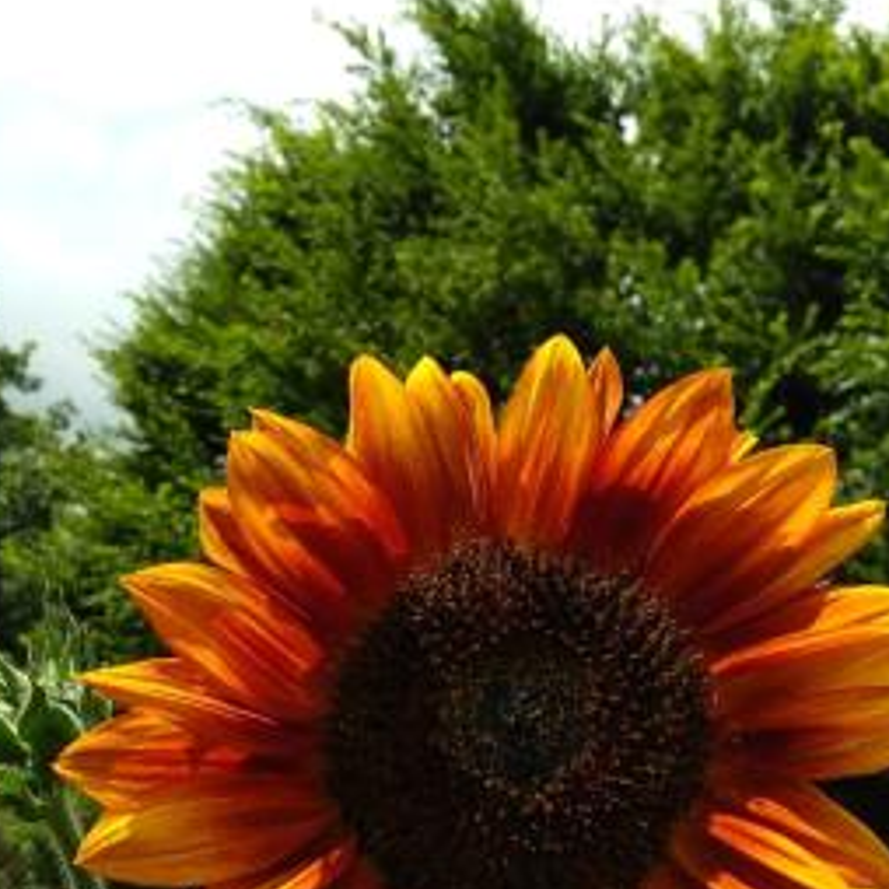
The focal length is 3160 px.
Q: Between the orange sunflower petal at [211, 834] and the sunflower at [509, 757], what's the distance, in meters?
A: 0.061 meters
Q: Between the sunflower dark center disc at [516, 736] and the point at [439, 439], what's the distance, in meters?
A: 0.056 meters
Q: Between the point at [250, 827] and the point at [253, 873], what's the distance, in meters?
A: 0.008 meters
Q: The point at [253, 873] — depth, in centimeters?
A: 52.9 centimeters
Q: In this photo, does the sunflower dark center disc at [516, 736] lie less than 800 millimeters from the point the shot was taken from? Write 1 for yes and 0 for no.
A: 1
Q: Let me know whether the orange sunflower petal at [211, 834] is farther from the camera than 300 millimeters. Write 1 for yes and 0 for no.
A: 1
